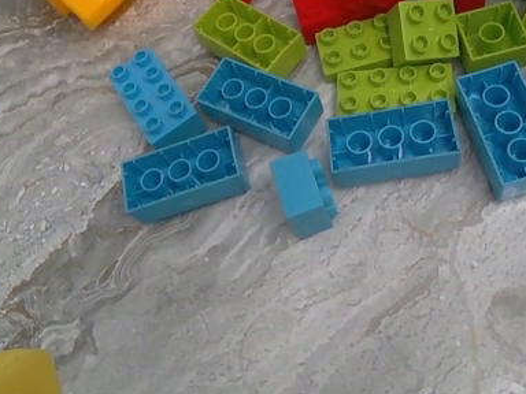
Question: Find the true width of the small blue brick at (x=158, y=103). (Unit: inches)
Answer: 1.3 inches

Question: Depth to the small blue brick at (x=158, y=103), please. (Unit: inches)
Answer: 12.2 inches

